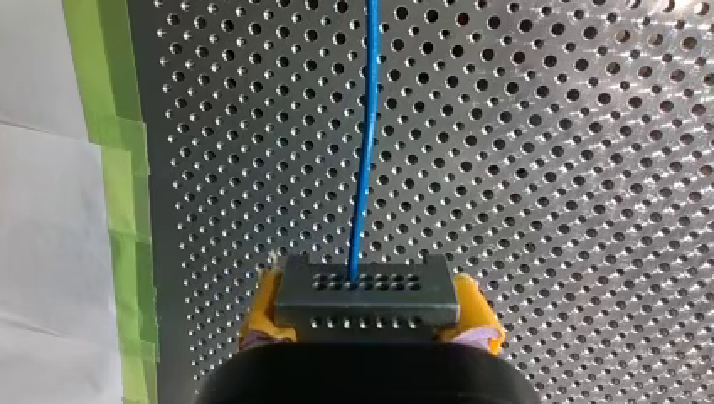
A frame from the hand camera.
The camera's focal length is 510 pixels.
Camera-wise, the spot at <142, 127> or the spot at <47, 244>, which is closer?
The spot at <142, 127>, I think.
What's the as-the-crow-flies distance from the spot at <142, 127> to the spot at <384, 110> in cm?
roughly 19.5 cm
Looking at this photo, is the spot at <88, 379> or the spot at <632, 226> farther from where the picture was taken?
the spot at <88, 379>
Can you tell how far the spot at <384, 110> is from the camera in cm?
36.6 cm from the camera.
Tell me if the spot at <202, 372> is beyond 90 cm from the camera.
no
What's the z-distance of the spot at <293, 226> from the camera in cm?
That's 42.6 cm.
